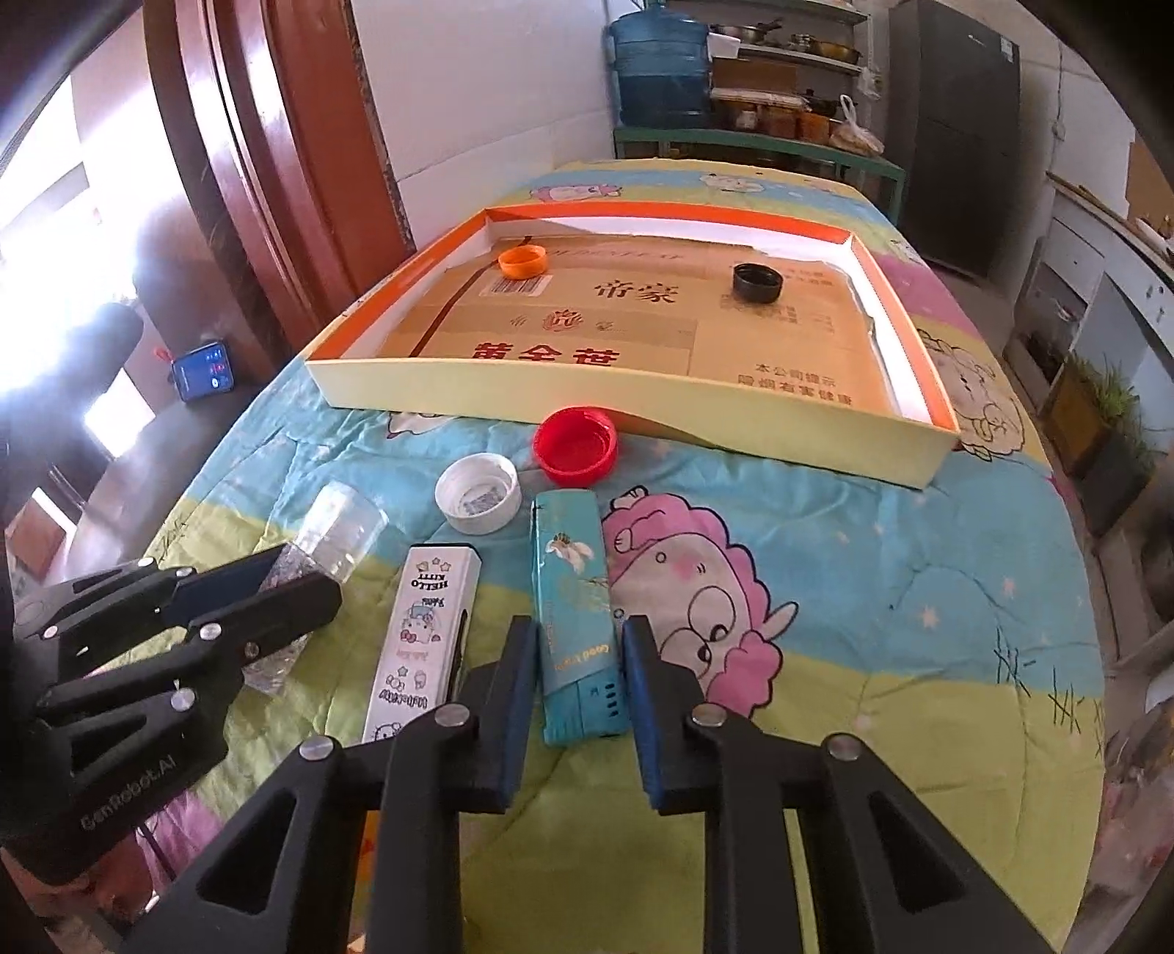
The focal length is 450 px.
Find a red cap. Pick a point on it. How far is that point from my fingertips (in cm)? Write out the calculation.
Where the fingertips would meet: at (586, 637), depth ~ 12.9 cm
Red cap: at (577, 442), depth ~ 17.1 cm
Ahead = object depth - fingertip depth = 17.1 - 12.9 = 4.2 cm
Right of the fingertips ~ -0.3 cm
Down from the fingertips ~ -6.4 cm
Straight-line distance = sqrt(ahead**2 + right**2 + down**2) = sqrt(4.2**2 + (-0.3)**2 + (-6.4)**2) = 7.7 cm
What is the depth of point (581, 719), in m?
0.107
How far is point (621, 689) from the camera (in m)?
0.112
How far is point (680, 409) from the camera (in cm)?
15.8
